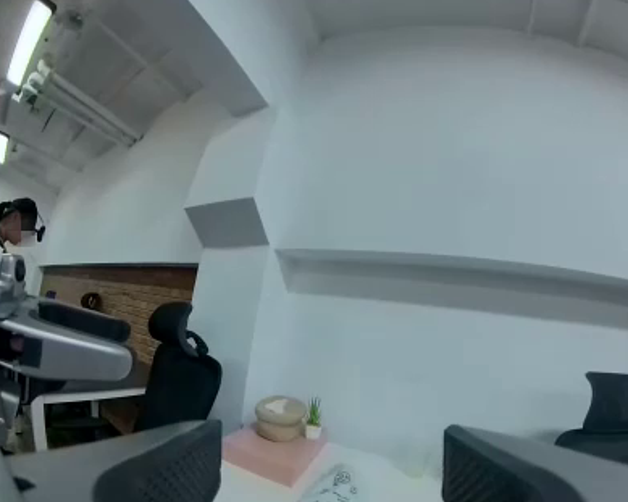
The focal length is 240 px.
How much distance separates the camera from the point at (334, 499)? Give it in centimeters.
About 36.5 cm
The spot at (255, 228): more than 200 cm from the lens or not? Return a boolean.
False
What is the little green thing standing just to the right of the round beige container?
A small potted plant
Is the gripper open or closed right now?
The gripper is open, with a wide gap between its two fingers.
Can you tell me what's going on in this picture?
A robot's open gripper is facing a white table with a round beige container on a pink block, a small potted plant and a patterned bag-like item, in a white-walled room with black office chairs and a person wearing headgear at the left edge.
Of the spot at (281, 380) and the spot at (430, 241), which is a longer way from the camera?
The spot at (281, 380)
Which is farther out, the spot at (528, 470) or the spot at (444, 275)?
The spot at (444, 275)
